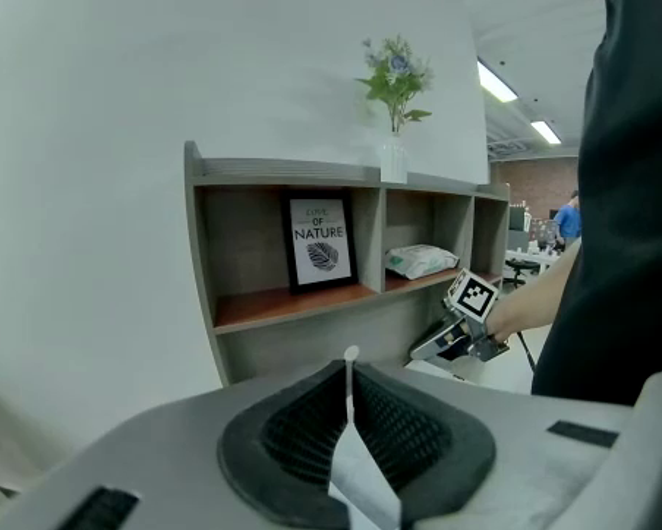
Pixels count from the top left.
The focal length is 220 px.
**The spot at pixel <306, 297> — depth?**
42.4 centimeters, roughly.

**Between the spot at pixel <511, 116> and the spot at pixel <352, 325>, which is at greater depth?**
The spot at pixel <511, 116>, by depth.

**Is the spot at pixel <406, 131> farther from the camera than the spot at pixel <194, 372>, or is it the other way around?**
The spot at pixel <406, 131> is the farther one.

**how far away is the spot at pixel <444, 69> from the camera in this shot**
53.8 centimeters or so.

